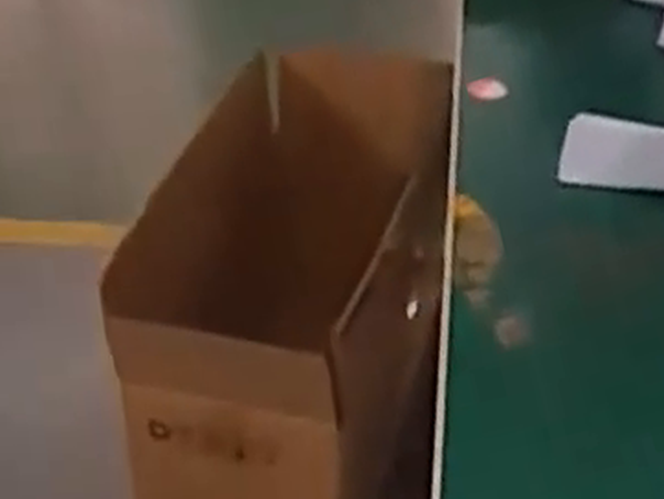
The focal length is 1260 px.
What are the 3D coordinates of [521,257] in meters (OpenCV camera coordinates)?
(0.110, 0.005, 0.741)

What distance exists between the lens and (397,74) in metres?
1.622

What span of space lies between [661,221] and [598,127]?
0.067 m

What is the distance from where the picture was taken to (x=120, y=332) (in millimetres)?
1195

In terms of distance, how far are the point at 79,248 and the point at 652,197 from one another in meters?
1.438

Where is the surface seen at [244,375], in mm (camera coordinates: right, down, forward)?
(-84, 121, 1202)

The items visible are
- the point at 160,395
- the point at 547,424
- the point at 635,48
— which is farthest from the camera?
the point at 160,395

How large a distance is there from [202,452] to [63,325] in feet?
2.810

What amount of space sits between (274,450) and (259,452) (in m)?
0.016

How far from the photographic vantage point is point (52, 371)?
2.144 meters

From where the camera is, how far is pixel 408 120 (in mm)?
1640

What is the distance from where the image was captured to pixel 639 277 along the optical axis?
0.708m

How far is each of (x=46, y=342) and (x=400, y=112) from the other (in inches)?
31.99

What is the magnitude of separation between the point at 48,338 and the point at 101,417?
0.623 ft

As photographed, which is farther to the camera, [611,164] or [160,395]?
[160,395]

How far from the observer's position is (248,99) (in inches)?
54.38

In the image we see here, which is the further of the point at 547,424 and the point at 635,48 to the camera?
the point at 635,48

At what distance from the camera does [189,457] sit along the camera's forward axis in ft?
4.295

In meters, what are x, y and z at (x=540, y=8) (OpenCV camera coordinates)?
(0.152, -0.177, 0.942)

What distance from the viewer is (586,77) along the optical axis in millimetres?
948

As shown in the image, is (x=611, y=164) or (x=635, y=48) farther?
(x=635, y=48)

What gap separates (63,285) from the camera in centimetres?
204.0

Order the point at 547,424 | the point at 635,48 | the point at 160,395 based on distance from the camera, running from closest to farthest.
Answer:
the point at 547,424, the point at 635,48, the point at 160,395
